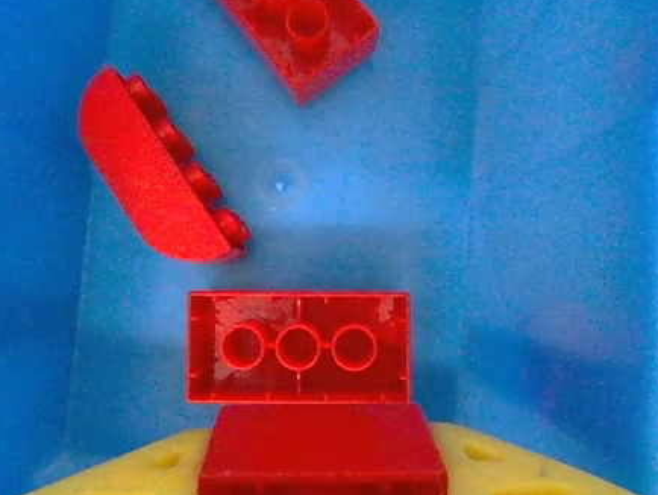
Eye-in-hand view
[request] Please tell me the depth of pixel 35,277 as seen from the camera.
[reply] Roughly 0.165m.
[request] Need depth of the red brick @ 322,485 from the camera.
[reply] Roughly 0.068m.
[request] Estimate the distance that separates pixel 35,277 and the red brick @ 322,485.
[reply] Roughly 0.128m.
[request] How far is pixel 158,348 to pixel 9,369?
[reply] Roughly 0.047m.
